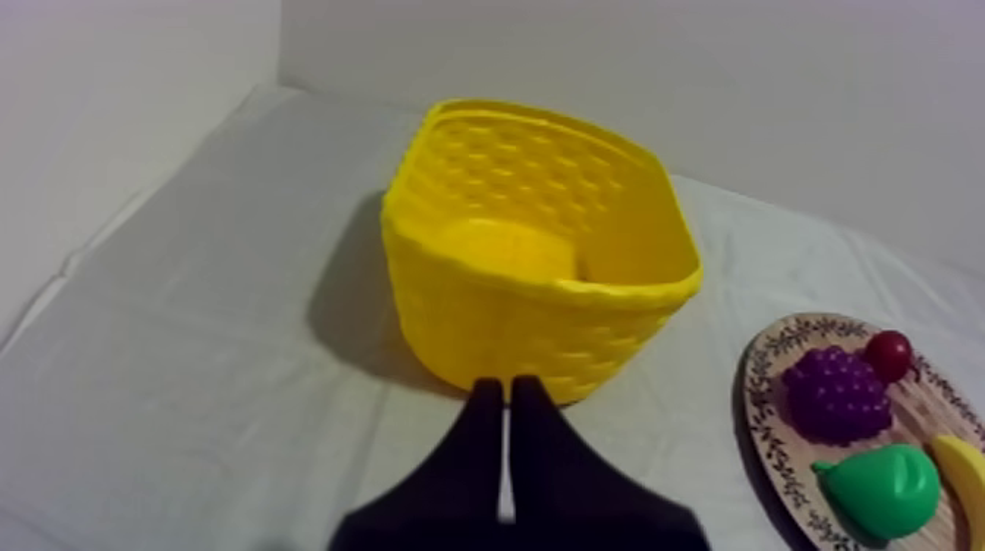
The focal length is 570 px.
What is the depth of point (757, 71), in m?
0.607
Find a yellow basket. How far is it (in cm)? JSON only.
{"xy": [484, 315], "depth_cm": 30.0}
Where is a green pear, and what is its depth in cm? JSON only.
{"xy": [884, 488], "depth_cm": 29.0}
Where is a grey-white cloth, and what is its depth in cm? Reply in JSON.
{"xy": [191, 367], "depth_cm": 32.9}
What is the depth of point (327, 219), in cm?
48.2
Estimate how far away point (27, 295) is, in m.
0.314
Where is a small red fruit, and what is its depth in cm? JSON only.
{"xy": [890, 355], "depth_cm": 42.4}
